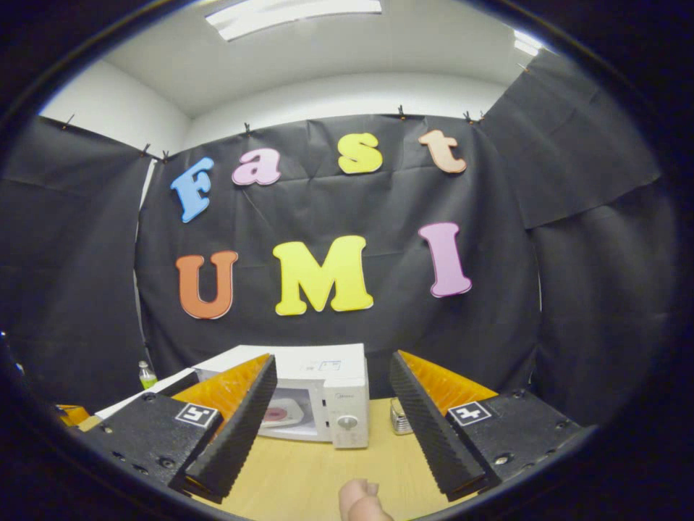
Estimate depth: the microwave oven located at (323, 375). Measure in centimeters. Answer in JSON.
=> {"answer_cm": 43.6}
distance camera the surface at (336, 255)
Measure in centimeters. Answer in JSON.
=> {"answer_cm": 87.5}
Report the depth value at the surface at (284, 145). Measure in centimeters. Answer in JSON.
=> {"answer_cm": 96.3}
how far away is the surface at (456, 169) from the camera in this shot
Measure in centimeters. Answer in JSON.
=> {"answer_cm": 88.4}
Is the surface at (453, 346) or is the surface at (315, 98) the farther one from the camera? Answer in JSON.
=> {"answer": "surface at (315, 98)"}
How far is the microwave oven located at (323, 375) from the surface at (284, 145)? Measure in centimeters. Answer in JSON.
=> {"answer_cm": 107.6}
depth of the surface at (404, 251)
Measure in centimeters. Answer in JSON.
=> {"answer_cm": 86.1}
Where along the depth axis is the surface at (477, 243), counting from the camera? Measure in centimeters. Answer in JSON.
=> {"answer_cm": 84.3}
